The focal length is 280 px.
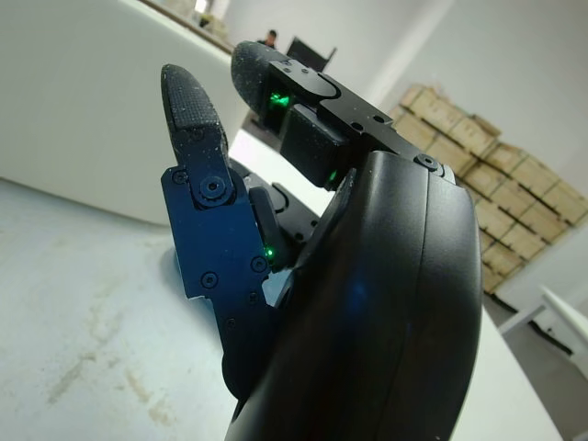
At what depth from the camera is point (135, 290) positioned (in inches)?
6.74

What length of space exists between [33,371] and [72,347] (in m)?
0.017

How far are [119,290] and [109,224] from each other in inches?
2.23

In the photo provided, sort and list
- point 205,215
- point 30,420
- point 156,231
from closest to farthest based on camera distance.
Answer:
point 205,215 → point 30,420 → point 156,231

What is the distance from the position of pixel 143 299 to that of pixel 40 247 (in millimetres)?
67

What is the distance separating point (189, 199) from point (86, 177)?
0.527 ft

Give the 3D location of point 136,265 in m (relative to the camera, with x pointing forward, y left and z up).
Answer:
(0.184, 0.098, -0.034)

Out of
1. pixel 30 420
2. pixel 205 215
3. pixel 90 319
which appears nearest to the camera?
pixel 205 215

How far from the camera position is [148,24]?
5.79 inches

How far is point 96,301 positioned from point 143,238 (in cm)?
5.7

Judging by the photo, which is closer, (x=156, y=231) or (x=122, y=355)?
(x=122, y=355)

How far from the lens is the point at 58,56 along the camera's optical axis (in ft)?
0.483

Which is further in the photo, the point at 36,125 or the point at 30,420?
the point at 36,125

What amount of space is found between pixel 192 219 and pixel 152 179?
0.486ft

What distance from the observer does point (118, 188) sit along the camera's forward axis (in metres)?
0.195

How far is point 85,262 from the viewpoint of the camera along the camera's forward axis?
168mm

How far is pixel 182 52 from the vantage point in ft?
0.533

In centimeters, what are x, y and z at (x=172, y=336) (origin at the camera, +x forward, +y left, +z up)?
(16.2, 6.6, -7.1)

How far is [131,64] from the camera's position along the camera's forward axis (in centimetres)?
15.9

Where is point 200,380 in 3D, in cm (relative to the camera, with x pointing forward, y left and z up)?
(15.2, 4.6, -9.1)

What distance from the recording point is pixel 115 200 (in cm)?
19.8

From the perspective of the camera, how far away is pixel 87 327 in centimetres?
14.3

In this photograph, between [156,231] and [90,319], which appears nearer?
[90,319]
